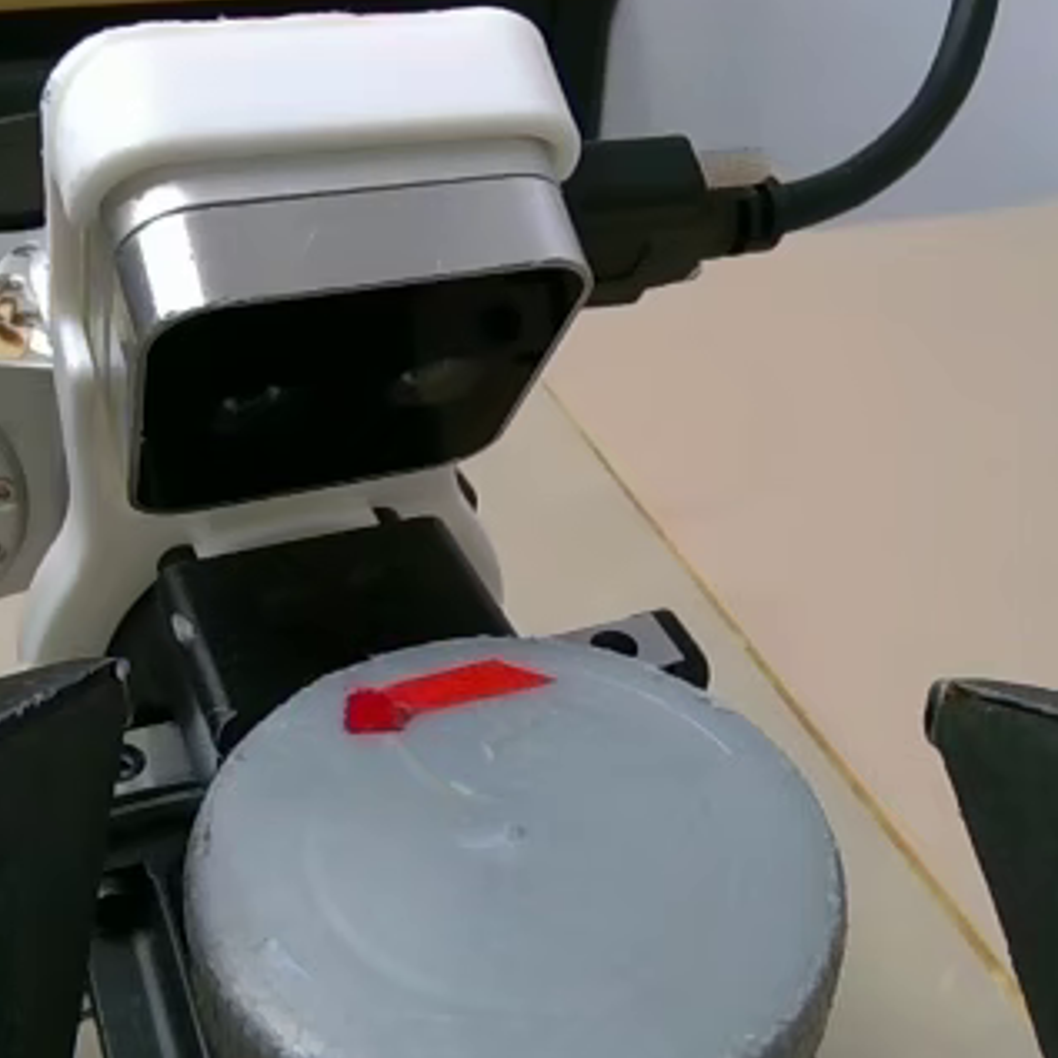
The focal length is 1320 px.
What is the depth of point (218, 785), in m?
0.10
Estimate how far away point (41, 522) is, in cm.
20.4
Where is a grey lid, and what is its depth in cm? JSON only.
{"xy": [522, 939], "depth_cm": 9.1}
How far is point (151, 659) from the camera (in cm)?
15.5
